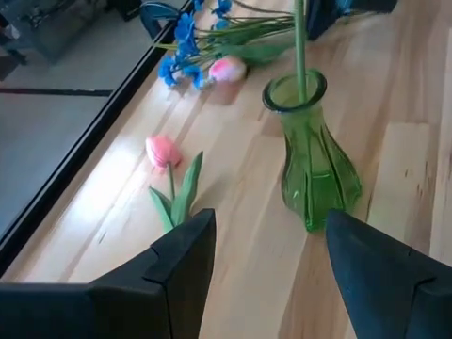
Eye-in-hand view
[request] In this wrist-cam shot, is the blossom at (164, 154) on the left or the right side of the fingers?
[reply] left
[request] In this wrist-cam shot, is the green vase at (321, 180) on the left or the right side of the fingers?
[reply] right
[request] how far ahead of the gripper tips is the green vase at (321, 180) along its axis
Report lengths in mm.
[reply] 109 millimeters
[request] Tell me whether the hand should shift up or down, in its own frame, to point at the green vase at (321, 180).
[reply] down
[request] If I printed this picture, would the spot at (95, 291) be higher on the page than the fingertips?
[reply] no
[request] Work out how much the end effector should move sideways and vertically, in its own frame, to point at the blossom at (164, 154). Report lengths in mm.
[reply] left: 102 millimeters, then down: 42 millimeters
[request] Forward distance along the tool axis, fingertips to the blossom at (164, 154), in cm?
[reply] 22.6 centimeters
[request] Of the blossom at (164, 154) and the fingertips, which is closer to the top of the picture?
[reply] the blossom at (164, 154)
